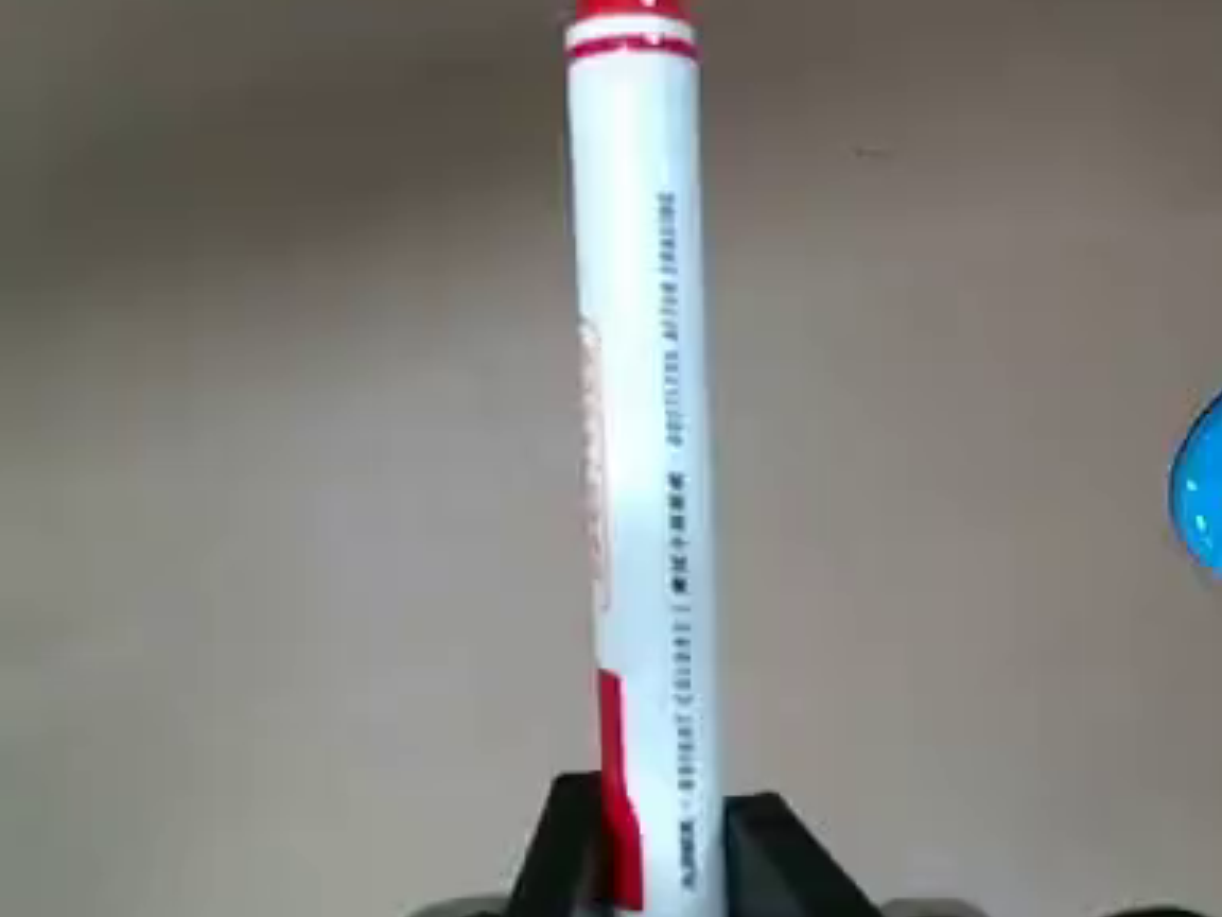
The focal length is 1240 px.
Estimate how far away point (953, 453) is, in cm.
63.6
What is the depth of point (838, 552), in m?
0.652
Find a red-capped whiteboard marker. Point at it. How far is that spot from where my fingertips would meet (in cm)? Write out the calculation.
Where the fingertips would meet: at (690, 826), depth ≈ 15.6 cm
Red-capped whiteboard marker: at (631, 46), depth ≈ 13.7 cm
Forward = object depth − fingertip depth = 13.7 − 15.6 = -1.9 cm
Right of the fingertips ≈ -0.6 cm
Down from the fingertips ≈ -9.3 cm
Distance = √(forward² + right² + down²) = √((-1.9)² + (-0.6)² + (-9.3)²) = 9.5 cm
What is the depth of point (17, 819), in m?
0.652
